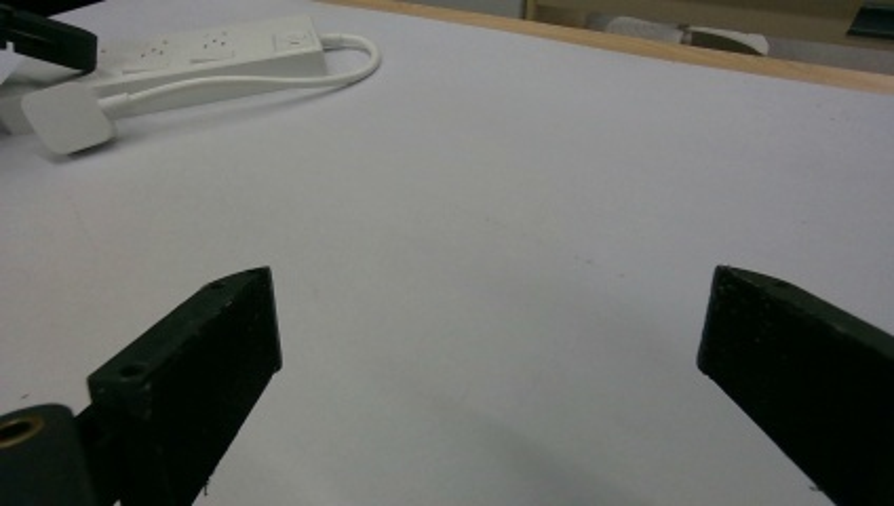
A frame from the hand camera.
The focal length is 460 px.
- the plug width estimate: 3.8 centimetres
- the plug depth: 26.8 centimetres
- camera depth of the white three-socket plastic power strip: 30.8 centimetres
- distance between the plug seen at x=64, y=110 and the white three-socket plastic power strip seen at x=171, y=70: 6.9 centimetres
